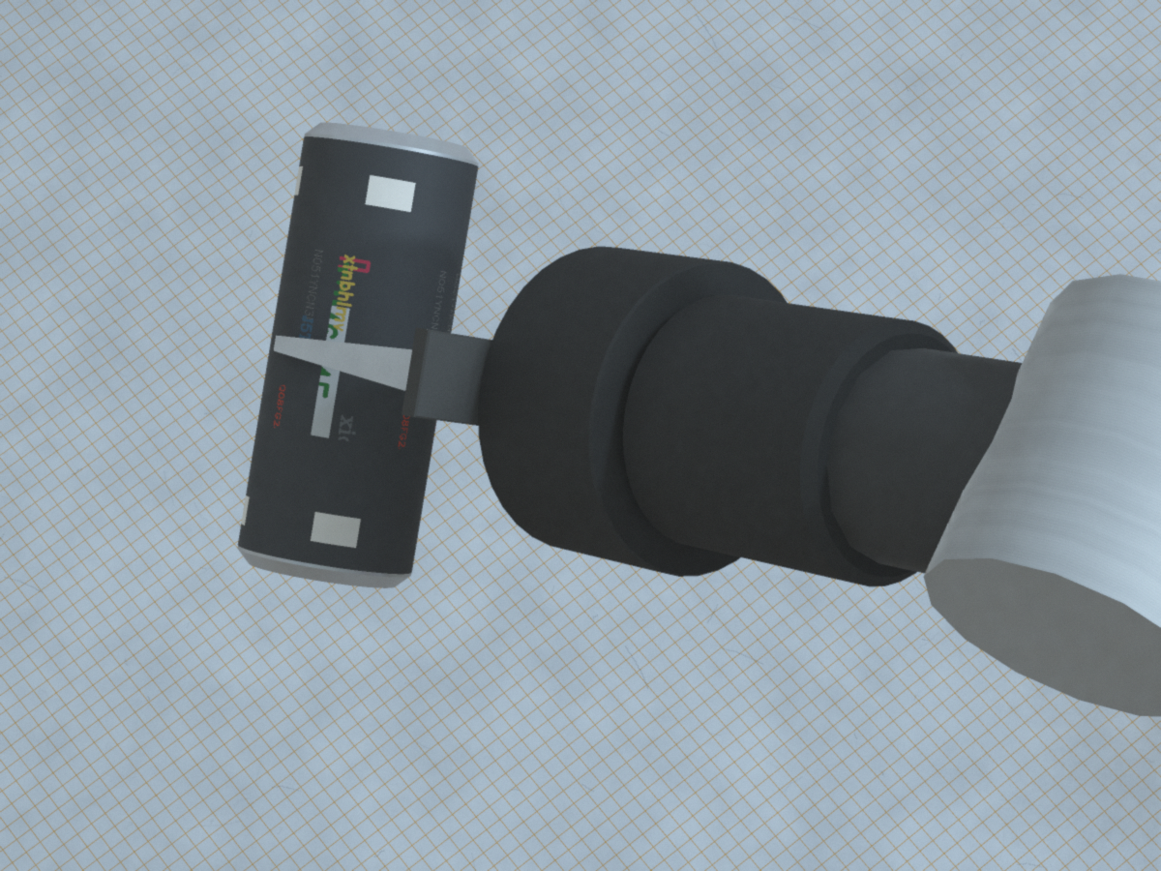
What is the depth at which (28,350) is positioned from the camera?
6.312 feet

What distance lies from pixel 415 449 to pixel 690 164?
110.7 centimetres

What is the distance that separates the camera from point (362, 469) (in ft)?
2.855

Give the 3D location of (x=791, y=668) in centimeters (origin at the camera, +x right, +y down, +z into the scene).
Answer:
(13.0, 14.3, 182.9)

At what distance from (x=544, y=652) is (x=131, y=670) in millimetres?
256

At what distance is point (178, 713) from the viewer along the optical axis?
1.826m

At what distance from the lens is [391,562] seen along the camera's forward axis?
880 millimetres

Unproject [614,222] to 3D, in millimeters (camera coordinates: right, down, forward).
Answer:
(23, -140, 1951)

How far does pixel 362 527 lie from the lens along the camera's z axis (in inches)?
34.32

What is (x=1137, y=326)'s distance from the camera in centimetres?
66.9

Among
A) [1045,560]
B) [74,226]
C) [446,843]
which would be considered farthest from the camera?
[74,226]

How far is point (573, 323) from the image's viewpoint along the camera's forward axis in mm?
773

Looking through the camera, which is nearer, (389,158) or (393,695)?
(389,158)

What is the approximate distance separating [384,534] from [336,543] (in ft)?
0.050

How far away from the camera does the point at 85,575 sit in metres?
1.863

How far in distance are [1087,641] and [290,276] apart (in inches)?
11.99

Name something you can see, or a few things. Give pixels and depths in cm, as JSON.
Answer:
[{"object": "can", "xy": [352, 289], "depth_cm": 86.7}]

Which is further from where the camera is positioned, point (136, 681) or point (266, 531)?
point (136, 681)
